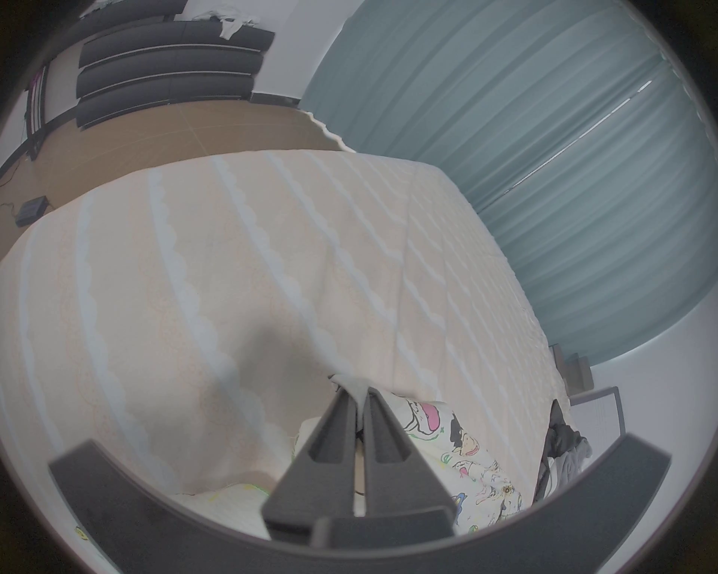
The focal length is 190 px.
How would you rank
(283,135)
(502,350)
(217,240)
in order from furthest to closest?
1. (283,135)
2. (502,350)
3. (217,240)

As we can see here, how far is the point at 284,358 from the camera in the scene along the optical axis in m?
0.13

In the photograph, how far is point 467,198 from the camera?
3.448 feet

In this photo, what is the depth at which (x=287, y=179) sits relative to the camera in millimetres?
219

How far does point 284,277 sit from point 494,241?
3.322ft

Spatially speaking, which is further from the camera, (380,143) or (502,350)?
(380,143)

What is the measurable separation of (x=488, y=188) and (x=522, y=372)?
1.03 meters

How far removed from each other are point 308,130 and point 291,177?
148.2 cm

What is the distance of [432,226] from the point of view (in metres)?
0.41

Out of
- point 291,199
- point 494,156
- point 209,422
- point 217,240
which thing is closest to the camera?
point 209,422

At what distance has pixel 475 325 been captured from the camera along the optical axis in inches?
13.03

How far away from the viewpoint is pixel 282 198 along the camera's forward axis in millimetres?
201

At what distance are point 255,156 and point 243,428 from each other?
29.4 centimetres

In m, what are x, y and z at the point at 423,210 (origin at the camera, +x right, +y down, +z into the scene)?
(0.149, -0.179, 0.421)

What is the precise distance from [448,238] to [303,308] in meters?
0.40

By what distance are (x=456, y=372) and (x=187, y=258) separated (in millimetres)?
328

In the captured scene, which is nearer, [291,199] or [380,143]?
[291,199]

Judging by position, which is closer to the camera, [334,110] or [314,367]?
[314,367]

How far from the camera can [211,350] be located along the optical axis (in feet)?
0.35

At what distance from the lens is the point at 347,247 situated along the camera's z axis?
0.736 feet

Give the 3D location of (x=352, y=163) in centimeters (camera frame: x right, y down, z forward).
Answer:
(-1.4, -24.5, 34.2)

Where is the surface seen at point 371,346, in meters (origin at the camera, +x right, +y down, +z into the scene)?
(0.012, 0.057, 0.181)

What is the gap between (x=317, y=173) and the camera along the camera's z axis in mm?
260
